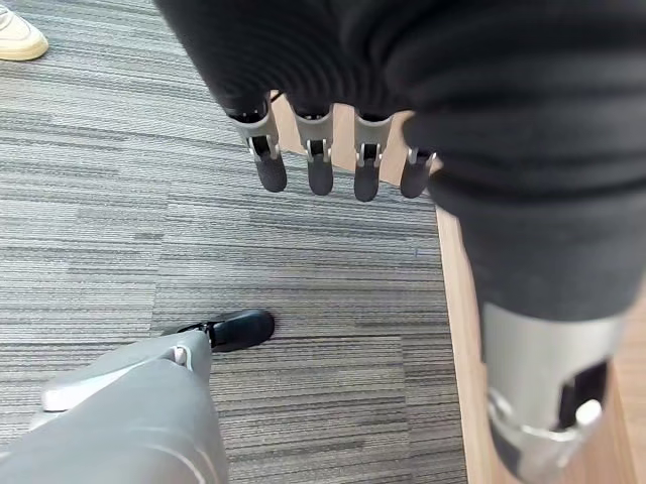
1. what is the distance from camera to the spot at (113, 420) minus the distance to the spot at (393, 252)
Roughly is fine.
-0.50 m
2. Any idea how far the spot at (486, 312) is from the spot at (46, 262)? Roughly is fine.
0.64 m
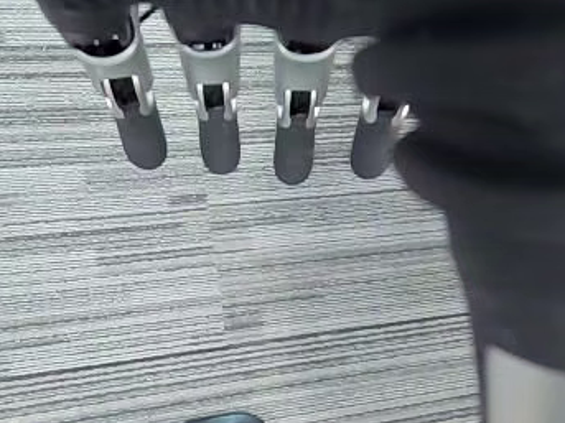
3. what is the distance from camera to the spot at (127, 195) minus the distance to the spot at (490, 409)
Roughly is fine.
0.48 m
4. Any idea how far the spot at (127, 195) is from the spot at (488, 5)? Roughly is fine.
0.53 m
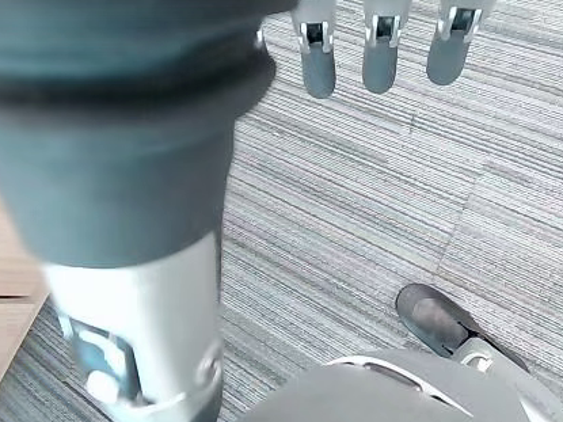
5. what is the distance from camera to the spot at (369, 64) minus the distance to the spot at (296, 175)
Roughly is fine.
-0.47 m
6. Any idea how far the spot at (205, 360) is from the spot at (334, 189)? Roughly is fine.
0.57 m
